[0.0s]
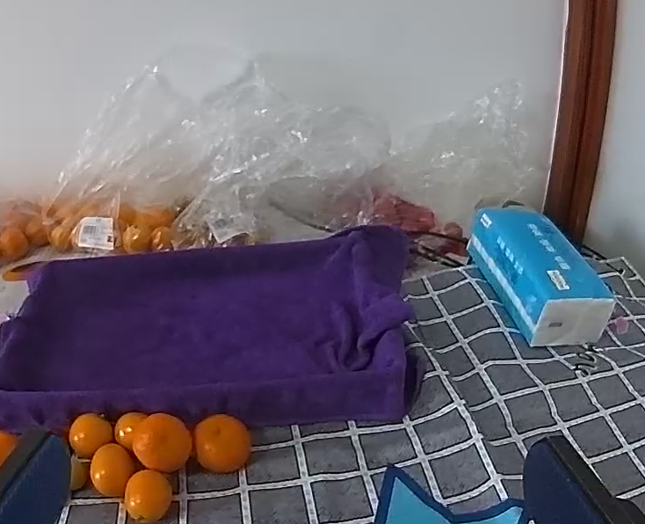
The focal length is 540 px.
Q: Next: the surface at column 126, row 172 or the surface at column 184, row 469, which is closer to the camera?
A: the surface at column 184, row 469
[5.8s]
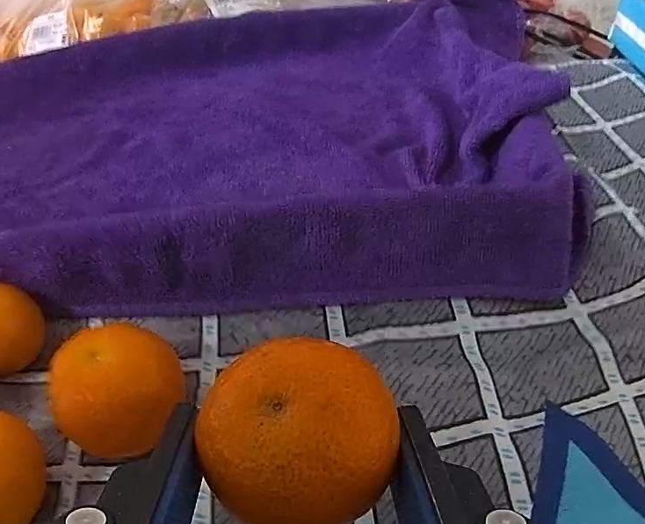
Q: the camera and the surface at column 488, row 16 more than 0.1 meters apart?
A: yep
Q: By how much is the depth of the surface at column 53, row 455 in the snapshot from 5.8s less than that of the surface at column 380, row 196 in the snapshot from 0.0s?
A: 0.476 meters
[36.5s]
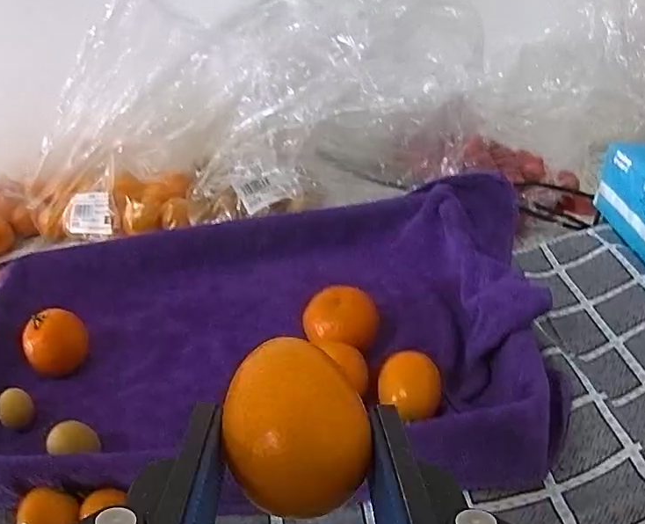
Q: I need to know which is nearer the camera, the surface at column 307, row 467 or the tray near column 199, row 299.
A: the surface at column 307, row 467
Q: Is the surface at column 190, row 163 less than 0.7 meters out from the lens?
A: yep
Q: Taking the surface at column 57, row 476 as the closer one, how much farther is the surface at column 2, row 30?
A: 0.232 meters
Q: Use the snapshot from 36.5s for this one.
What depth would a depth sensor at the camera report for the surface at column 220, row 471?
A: 0.105 meters
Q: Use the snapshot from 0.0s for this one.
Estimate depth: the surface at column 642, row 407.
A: 0.384 meters
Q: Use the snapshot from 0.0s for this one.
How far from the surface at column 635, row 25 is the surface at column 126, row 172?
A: 0.667 meters
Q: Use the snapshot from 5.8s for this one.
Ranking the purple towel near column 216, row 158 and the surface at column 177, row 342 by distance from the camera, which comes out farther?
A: the purple towel near column 216, row 158
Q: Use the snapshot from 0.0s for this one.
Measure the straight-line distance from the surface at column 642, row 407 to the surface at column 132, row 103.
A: 0.591 meters
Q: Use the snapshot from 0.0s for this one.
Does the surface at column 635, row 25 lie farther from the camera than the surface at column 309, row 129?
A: yep
